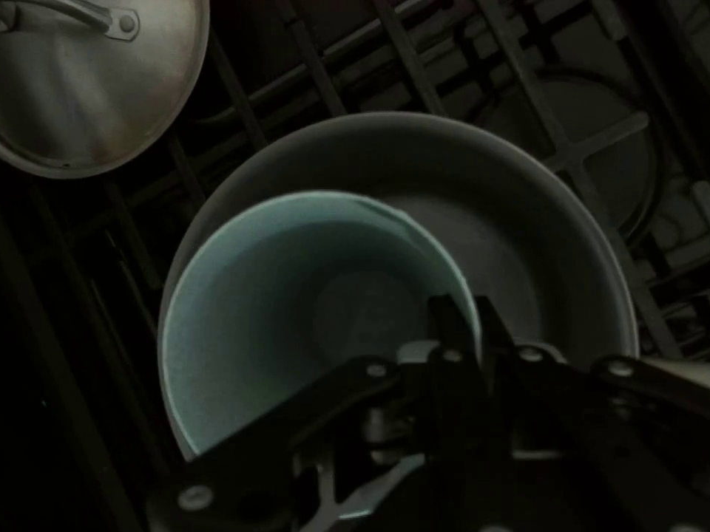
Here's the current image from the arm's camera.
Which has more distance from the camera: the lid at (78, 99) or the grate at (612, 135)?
The more distant is the lid.

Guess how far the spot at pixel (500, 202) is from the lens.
10.0 inches, roughly.

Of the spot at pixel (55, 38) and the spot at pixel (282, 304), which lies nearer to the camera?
That would be the spot at pixel (282, 304).

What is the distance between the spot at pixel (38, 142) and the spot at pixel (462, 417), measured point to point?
Looks like 14.7 inches.

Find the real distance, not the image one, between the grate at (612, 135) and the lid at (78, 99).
Just about 13.0 inches.

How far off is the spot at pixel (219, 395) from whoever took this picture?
About 7.3 inches.

